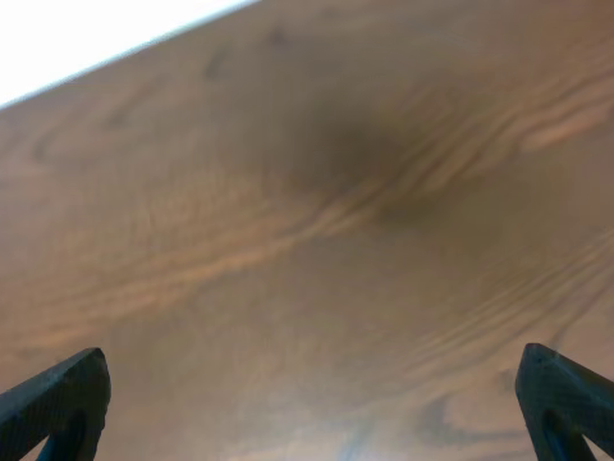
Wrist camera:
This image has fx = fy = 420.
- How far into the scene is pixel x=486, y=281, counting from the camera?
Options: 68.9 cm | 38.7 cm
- 38.7 cm
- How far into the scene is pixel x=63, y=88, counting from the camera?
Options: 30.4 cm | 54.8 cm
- 54.8 cm
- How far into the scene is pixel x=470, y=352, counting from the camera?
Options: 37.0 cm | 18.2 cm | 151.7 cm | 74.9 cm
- 37.0 cm
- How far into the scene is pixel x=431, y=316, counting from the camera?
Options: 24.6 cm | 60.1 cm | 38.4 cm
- 38.4 cm
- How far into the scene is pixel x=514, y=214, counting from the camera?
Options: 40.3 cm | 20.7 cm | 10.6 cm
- 40.3 cm
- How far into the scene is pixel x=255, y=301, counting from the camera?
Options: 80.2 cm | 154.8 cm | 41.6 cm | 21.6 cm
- 41.6 cm
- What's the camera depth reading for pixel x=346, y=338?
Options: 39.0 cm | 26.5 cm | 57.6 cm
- 39.0 cm
